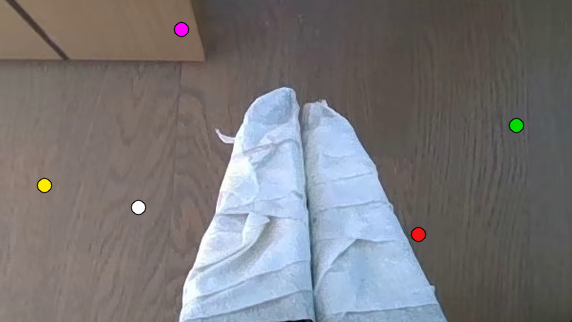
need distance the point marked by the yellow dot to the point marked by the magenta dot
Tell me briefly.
Close to 254 millimetres.

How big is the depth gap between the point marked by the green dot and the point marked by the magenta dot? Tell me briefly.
My estimate is 144 millimetres.

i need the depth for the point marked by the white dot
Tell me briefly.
I'd say 712 millimetres.

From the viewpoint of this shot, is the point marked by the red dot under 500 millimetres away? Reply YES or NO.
NO

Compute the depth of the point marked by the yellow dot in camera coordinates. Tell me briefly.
Roughly 704 millimetres from the viewpoint.

